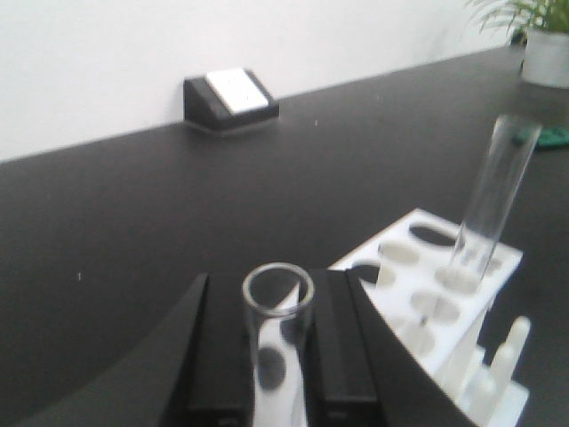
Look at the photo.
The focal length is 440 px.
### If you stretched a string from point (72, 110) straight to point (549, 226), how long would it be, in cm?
~60.7 centimeters

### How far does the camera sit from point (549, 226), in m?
It's 0.497 meters away.

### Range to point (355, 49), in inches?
Depth: 41.6 inches.

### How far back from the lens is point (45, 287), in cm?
Roughly 35.1 centimeters.

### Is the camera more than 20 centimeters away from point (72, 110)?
yes

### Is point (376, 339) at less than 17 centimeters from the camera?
yes

